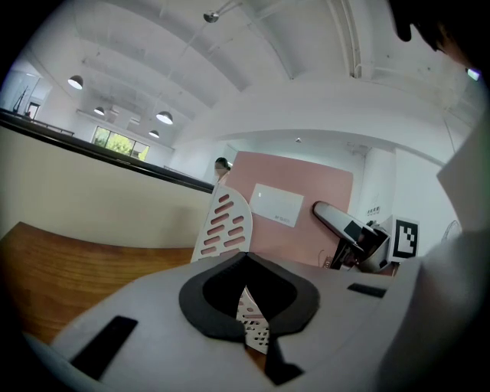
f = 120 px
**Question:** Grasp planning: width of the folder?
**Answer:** 5.0 centimeters

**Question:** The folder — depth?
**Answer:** 16.4 centimeters

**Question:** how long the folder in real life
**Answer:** 7.9 centimeters

